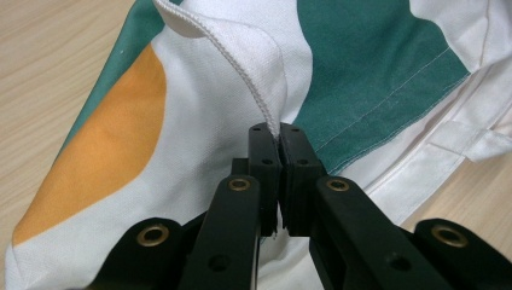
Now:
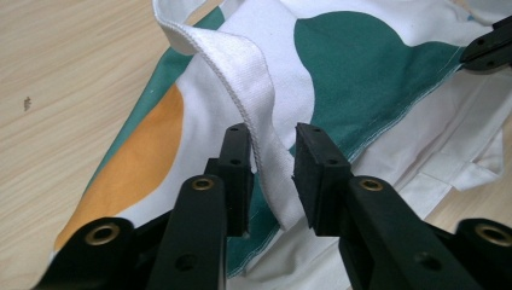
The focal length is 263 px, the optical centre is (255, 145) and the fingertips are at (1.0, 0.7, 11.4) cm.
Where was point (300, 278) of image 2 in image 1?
[289, 265]
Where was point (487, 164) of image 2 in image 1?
[507, 131]
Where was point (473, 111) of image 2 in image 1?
[492, 74]
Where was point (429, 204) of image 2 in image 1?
[438, 178]
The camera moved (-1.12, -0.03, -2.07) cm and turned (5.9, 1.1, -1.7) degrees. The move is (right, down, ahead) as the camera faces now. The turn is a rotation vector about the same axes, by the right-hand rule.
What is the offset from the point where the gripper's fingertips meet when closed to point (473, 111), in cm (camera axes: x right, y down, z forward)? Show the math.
In image 1: (492, 74)
Lens distortion: small
Without the rotation = (492, 74) rotated by (-5.9, -1.1, 1.7) degrees = (480, 110)
Shift in x = 480 - 473 = 7 px, too small to triangulate
Depth by eye ≈ 23.3 cm
Right of the camera ≈ 19.6 cm
Down from the camera ≈ -3.0 cm
From the fingertips = (right, down, depth) - fingertips = (19.6, -3.0, 23.3) - (1.0, 0.7, 11.4) = (18.6, -3.7, 11.9) cm
Between the fingers? no
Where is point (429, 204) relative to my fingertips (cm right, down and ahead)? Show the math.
In image 1: (438, 178)
Lens distortion: small
Without the rotation = (438, 178) rotated by (-5.9, -1.1, 1.7) degrees = (433, 211)
Shift in y = 211 - 204 = 7 px, too small to triangulate
Depth by eye ≈ 19.1 cm
Right of the camera = (x - centre x) × depth / focal length = (429 - 255) × 19.1 / 263 = 12.6 cm
Down from the camera = (y - centre y) × depth / focal length = (204 - 145) × 19.1 / 263 = 4.3 cm
From the fingertips = (right, down, depth) - fingertips = (12.6, 4.3, 19.1) - (1.0, 0.7, 11.4) = (11.6, 3.6, 7.7) cm
Between the fingers? no
